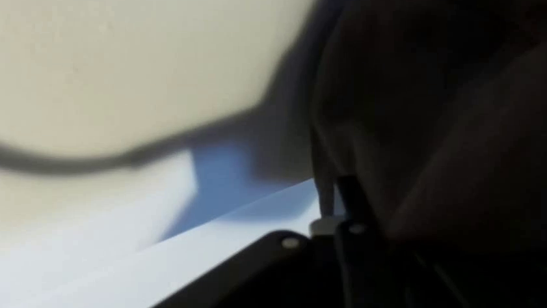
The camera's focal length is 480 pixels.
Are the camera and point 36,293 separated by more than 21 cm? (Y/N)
N

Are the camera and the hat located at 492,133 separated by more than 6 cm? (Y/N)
Y

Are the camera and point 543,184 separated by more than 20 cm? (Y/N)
N

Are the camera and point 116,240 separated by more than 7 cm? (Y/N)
Y

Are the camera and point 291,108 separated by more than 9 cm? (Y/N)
Y

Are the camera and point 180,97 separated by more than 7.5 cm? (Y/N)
Y

